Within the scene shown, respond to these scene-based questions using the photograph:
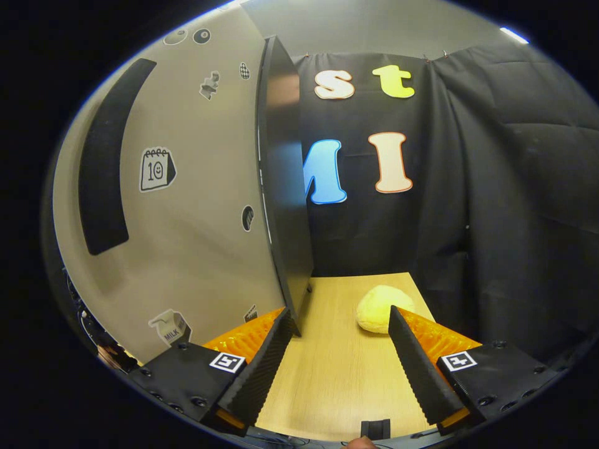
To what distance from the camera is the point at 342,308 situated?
58.0cm

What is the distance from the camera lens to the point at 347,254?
2.608ft

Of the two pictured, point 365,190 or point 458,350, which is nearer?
point 458,350

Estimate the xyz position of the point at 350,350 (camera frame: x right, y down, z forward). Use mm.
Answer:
(109, 357, 392)

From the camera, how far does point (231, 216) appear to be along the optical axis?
266 millimetres

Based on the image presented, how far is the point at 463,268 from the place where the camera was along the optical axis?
24.53 inches

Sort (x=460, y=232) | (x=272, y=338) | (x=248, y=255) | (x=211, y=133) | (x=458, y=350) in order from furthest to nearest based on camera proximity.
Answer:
(x=460, y=232), (x=248, y=255), (x=211, y=133), (x=272, y=338), (x=458, y=350)

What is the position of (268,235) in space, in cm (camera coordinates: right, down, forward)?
(-6.1, 2.4, 38.6)

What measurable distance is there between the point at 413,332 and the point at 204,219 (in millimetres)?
228

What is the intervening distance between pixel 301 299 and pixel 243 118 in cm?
48.1

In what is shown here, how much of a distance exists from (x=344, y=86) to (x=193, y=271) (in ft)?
3.124

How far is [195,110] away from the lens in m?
0.167

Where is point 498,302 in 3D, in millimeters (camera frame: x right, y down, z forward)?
(720, 338, 401)

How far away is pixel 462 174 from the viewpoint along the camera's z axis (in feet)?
1.871

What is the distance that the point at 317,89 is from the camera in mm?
692

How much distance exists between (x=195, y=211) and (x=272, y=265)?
235 mm

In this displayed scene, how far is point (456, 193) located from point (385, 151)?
35.6cm

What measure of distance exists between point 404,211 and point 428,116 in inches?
20.65

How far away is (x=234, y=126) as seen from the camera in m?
0.260

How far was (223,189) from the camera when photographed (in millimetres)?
249

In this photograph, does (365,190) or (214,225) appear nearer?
(214,225)

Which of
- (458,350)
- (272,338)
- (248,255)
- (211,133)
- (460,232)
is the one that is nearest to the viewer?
(458,350)
